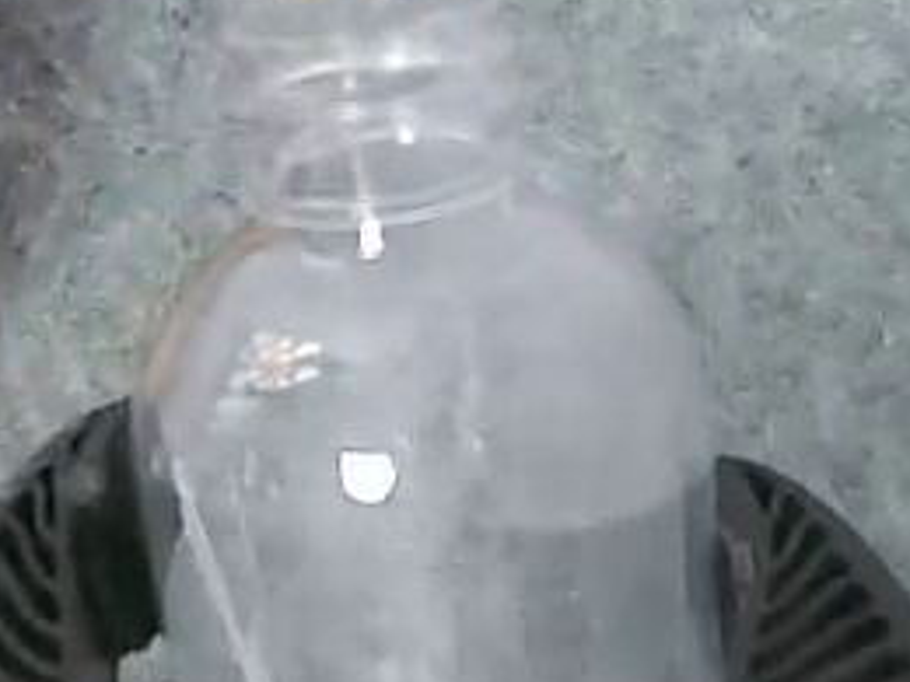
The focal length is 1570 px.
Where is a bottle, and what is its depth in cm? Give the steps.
Pixel: (425, 417)
Opposite edges: (178, 527), (710, 514)
Apparent span = √((710 − 178)² + (527 − 514)²) = 532 px
Real span ≈ 4.3 cm
Distance = focal length × real span ÷ apparent span = 1570 × 4.3 ÷ 532 = 12.7 cm
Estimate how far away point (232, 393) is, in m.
0.127
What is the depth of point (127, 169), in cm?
25.4
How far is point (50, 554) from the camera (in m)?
0.114
